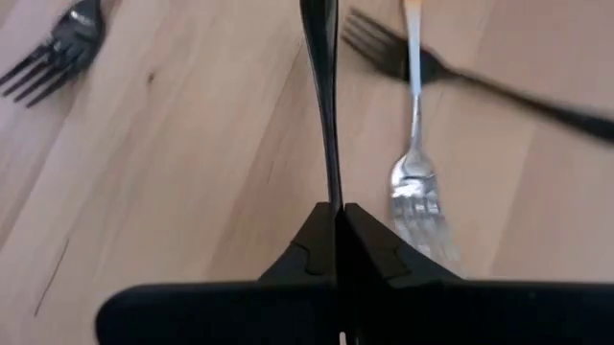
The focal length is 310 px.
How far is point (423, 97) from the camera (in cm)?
17.4
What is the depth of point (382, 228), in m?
0.084
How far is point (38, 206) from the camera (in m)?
0.152
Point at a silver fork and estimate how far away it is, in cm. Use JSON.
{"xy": [420, 223], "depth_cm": 16.7}
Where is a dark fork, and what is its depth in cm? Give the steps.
Pixel: (62, 57)
Endpoints: (45, 41), (78, 74)
Apparent span = sqrt((78 - 45)^2 + (74 - 41)^2) = 47 px
Actual span: about 2.3 cm
Distance from the camera = focal length * actual span / apparent span = 310 * 2.3 / 47 = 15.2 cm
